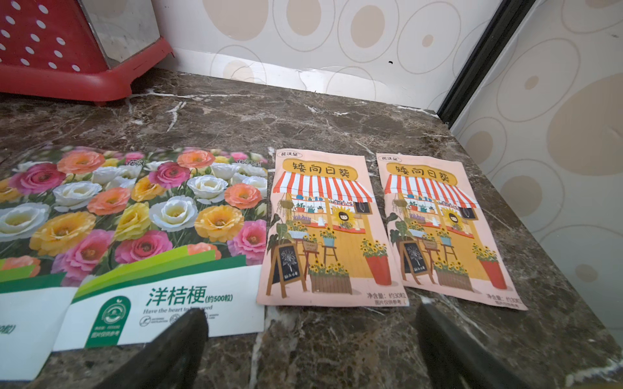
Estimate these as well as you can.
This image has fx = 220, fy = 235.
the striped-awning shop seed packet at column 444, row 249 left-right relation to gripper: Right
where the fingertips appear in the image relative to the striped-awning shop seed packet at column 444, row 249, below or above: Below
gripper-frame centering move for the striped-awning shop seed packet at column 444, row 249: 0.128 meters right, 0.050 meters down
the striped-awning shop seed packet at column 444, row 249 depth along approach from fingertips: 0.103 meters
